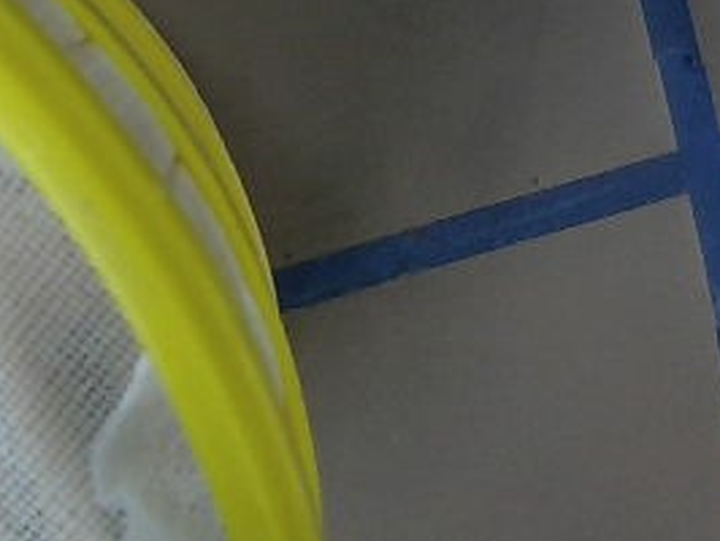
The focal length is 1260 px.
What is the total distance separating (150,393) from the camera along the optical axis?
157mm

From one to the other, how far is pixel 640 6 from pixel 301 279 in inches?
3.72

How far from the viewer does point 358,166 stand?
278 millimetres

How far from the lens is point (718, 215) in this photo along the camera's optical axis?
0.295 meters

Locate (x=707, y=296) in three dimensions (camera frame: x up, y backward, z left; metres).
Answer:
(-0.005, -0.299, -0.078)

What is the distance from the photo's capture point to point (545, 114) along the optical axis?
28.2cm

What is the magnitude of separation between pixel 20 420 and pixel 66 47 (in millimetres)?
65

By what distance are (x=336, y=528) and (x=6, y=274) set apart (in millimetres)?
156

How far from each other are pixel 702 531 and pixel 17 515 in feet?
0.635

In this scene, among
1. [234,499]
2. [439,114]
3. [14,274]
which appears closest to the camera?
[234,499]

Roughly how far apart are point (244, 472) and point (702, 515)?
0.213 m

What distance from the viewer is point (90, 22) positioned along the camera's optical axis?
130 millimetres

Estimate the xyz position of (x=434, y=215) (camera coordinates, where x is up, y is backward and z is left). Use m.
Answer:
(0.012, -0.283, -0.016)

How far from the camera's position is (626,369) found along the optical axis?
300 millimetres

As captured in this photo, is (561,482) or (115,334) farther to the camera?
(561,482)

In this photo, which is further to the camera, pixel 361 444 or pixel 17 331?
pixel 361 444

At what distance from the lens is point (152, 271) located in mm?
115

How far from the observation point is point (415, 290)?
11.29 inches

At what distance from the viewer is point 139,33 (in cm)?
22.9

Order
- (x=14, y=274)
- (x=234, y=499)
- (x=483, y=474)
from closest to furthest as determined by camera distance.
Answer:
(x=234, y=499) < (x=14, y=274) < (x=483, y=474)

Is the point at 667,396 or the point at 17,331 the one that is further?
the point at 667,396

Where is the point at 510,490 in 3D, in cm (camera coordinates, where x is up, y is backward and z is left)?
(-5.1, -30.2, -3.4)
